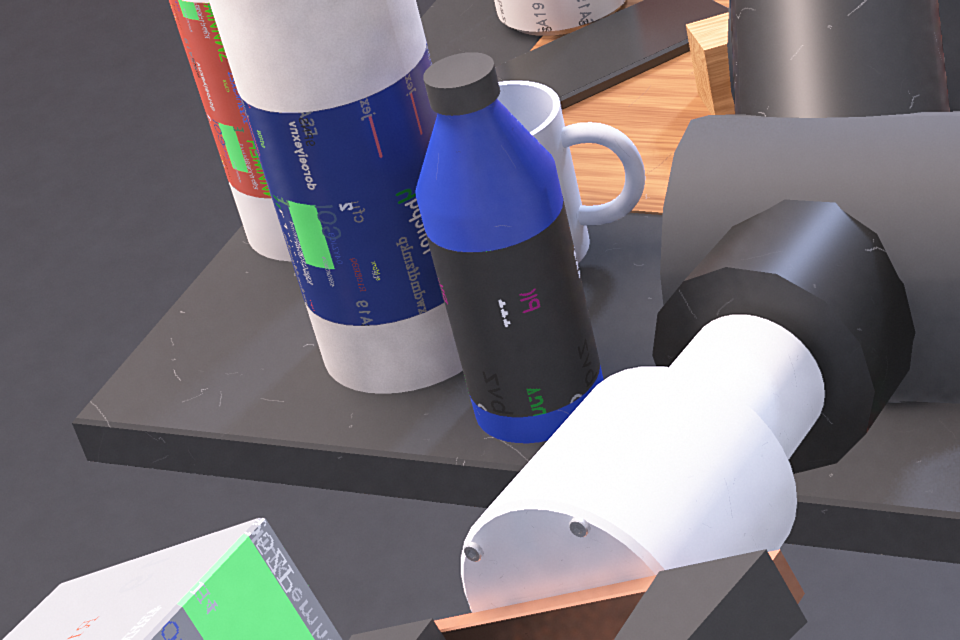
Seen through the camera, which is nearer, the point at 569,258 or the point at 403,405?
the point at 569,258

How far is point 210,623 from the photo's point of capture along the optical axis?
362 mm

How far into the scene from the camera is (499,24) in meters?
1.263

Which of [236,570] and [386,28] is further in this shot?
[386,28]

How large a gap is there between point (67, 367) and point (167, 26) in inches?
42.72

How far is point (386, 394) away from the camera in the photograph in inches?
37.74

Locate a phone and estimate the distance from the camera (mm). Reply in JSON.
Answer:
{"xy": [610, 49], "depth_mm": 1181}

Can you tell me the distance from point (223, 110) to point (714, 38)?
0.877ft

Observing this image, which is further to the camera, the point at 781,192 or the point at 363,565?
the point at 363,565

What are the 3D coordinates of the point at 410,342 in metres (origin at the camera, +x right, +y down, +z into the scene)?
(-0.033, 0.011, 0.942)

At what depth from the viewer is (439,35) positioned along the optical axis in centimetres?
126.8

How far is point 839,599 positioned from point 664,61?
3.550 ft

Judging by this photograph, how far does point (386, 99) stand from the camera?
0.878 m

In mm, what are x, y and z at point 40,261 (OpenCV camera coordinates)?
(-675, -90, 3087)

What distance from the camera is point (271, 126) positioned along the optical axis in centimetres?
88.7

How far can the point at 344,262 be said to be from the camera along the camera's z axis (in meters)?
0.918

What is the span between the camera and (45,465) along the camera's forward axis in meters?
2.633

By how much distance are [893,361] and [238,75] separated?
0.418m
